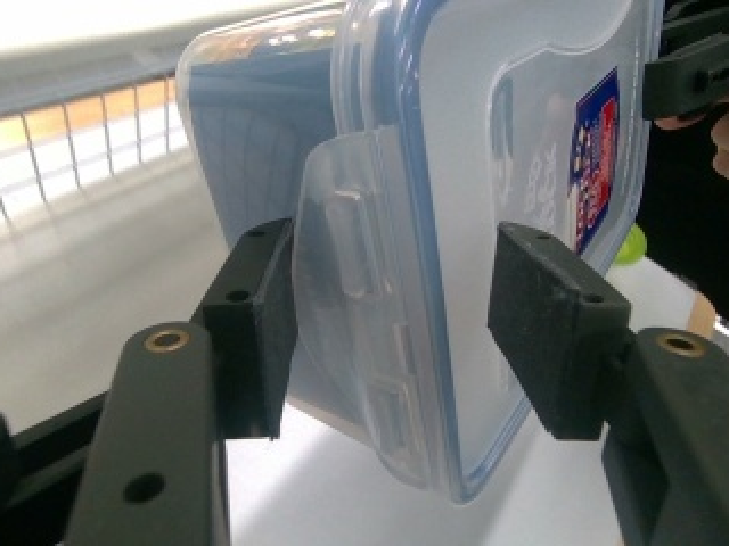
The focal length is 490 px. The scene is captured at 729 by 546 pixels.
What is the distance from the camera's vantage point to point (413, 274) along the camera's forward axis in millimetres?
106

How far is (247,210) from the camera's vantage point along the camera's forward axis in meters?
0.152

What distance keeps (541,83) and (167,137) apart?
35.9cm

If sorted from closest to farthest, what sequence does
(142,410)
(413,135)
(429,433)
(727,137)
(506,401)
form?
(142,410) < (413,135) < (429,433) < (506,401) < (727,137)

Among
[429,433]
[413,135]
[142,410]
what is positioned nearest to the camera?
[142,410]

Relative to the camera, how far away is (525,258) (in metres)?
0.100

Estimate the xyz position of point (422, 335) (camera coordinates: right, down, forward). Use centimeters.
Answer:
(1.3, 1.4, 11.4)

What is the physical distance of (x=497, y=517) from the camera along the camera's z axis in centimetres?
29.0

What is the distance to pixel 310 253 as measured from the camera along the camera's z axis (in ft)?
0.407

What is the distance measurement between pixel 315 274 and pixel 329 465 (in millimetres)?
189

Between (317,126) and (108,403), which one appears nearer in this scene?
(108,403)

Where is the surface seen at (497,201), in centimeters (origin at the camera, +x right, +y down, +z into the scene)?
(4.0, -2.1, 14.7)

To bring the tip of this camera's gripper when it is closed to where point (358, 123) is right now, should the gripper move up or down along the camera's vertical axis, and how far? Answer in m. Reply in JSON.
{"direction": "up", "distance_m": 0.036}

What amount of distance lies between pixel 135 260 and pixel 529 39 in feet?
0.892

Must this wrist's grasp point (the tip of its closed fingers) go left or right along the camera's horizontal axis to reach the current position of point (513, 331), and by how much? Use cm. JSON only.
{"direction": "right", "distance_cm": 2.2}

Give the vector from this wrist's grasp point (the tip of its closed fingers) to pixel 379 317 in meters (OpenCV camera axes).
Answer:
(-0.006, 0.004, 0.006)

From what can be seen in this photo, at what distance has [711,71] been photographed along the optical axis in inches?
7.35

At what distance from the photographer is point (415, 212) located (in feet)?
0.328

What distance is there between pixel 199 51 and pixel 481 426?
0.138 m

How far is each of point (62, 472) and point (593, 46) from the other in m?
0.206

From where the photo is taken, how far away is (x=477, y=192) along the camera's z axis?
0.131 m

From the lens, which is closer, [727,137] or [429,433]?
[429,433]

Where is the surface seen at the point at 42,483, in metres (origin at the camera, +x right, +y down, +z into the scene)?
(-0.042, 0.028, 0.064)

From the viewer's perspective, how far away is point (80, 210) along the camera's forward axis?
336 mm

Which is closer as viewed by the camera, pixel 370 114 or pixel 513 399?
pixel 370 114

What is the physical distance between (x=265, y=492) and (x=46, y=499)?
0.217 metres

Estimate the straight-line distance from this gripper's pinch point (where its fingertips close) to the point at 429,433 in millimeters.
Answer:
41
